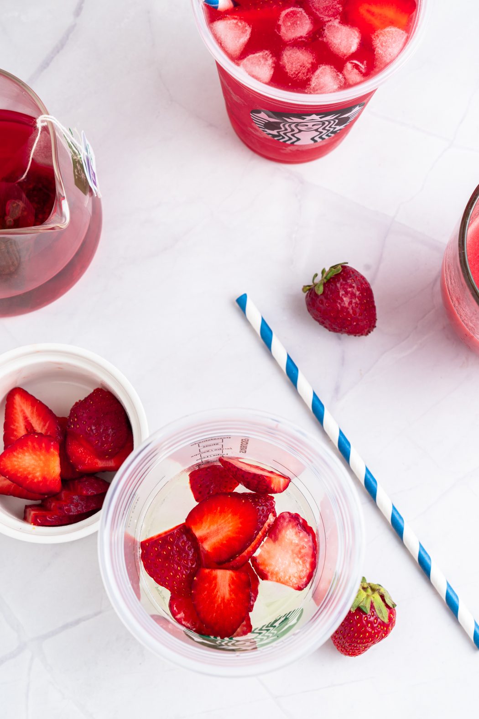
For a two-finger grasp, how wide is the clear plastic cup at x=174, y=500, in cm? Digits only.
10.1
The length of the whole strawberry at x=366, y=621 is what, in cm? Digits only.
3.2
How wide must the gripper open to fit around the halved strawberry slice at x=228, y=523, in cm? Digits only.
2.4
